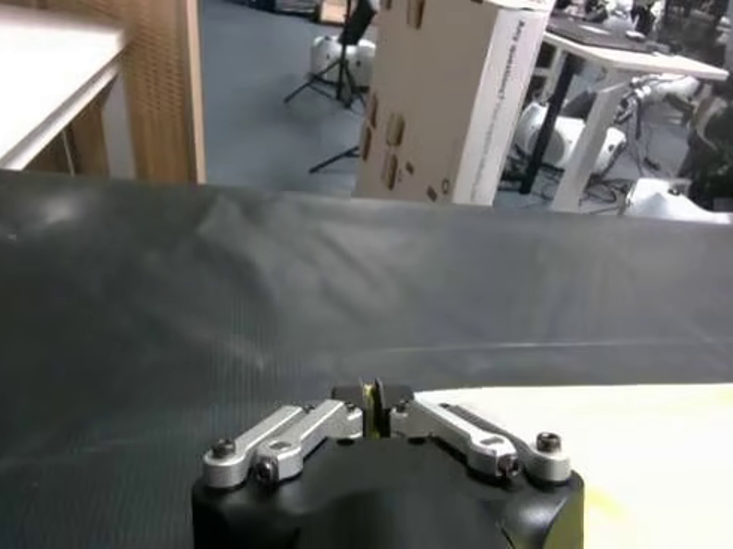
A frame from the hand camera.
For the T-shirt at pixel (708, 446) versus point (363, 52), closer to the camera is the T-shirt at pixel (708, 446).
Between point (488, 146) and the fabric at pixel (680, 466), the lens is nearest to the fabric at pixel (680, 466).
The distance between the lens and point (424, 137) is 1232 mm.
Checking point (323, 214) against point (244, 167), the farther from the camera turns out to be point (244, 167).
